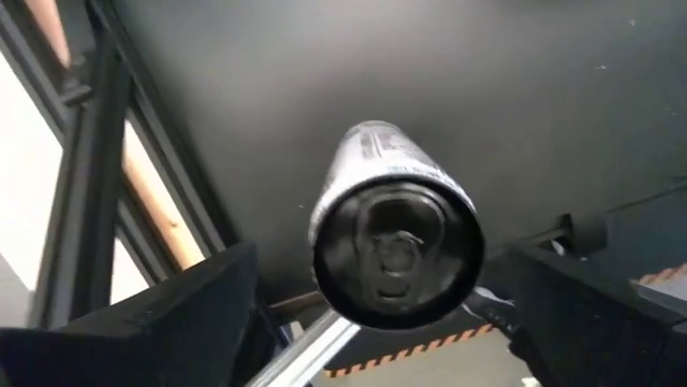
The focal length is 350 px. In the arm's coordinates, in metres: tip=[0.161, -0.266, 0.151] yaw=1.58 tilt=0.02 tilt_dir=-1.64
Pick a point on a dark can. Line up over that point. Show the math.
Dark can: at (392, 237)
Where the gripper would land: (377, 250)
Offset right in the image ≈ 0.005 m
Offset up in the image ≈ 0.005 m
Image right, in the arm's axes = (cos(yaw), sin(yaw)) = (cos(1.58), sin(1.58)) = (-0.009, 1.000)
Image up, in the arm's axes = (-sin(yaw), cos(yaw)) = (-1.000, -0.009)
Move = offset right * image right + offset up * image up = 0.005 * (-0.009, 1.000) + 0.005 * (-1.000, -0.009) = (-0.005, 0.005) m
New position = tip + move = (0.161, -0.266) + (-0.005, 0.005) = (0.156, -0.261) m
Distance to move = sqrt((-0.005)^2 + 0.005^2) = 0.007 m
Lined up before moving (within 0.02 m)? 0.007 < 0.02, so yes
